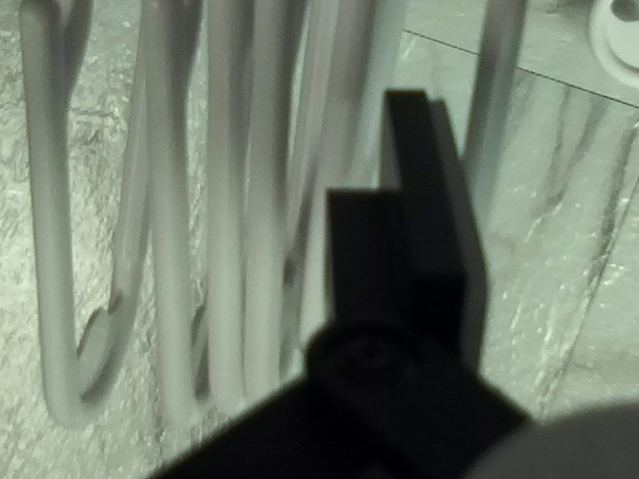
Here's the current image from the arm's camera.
> the depth at point (130,423)?
Roughly 42.4cm.
> Does point (119,398) appear closer to the camera than point (304,466) in this picture?
No.
> How far is point (557,280) from me, looking through this camera?
38.8cm or so.
> Let me know how far beyond point (366,294) point (1,357) sits along the viewing direction.
Around 30.4cm, I think.
> Does point (505,371) sit beyond the 85cm mark from the camera?
No.
